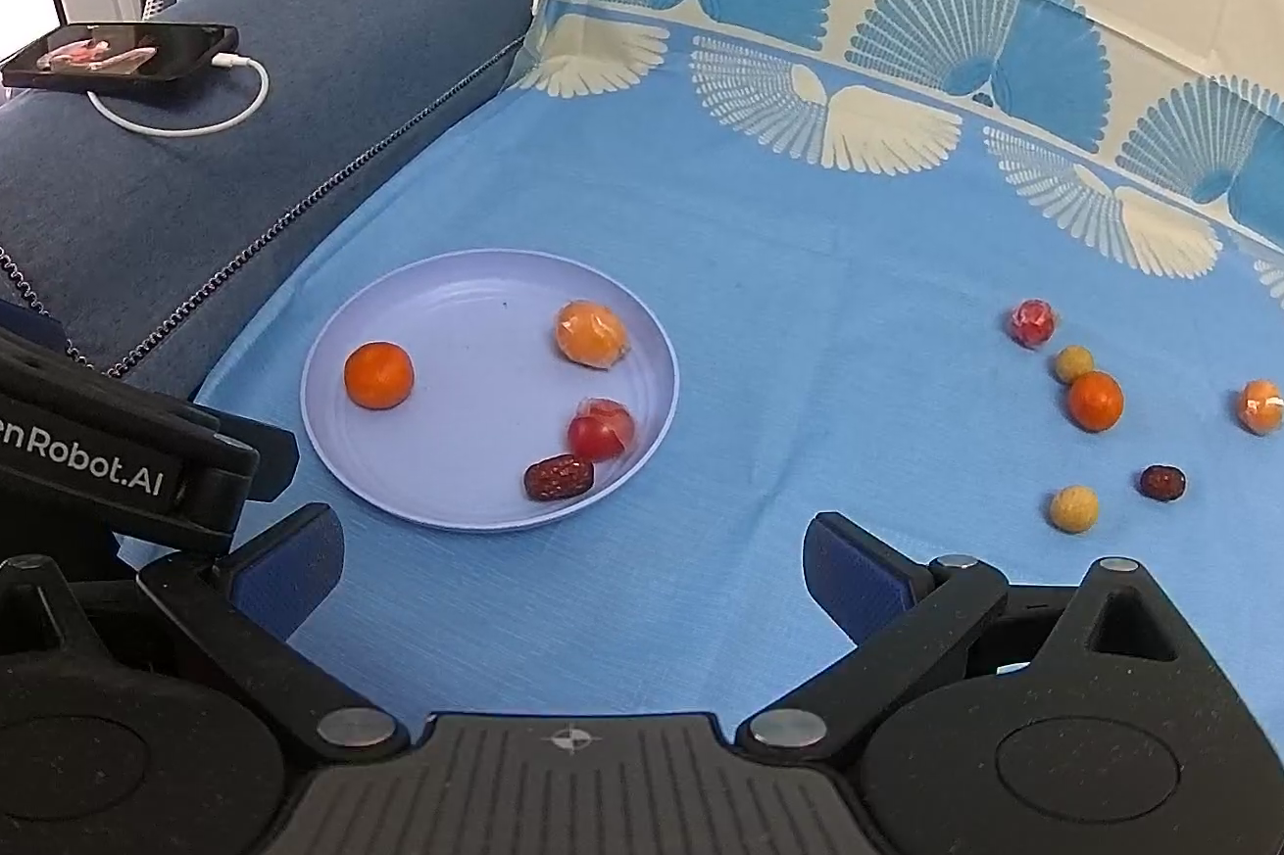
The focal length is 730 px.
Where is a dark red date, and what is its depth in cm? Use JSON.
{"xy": [567, 475], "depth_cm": 34.1}
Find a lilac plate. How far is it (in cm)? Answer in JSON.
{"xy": [495, 396], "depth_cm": 39.6}
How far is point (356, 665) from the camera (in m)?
0.289
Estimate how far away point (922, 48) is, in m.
0.604
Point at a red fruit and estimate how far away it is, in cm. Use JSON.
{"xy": [605, 427], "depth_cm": 35.5}
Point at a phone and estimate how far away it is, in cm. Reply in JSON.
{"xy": [136, 60], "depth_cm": 34.8}
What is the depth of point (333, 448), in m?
0.357
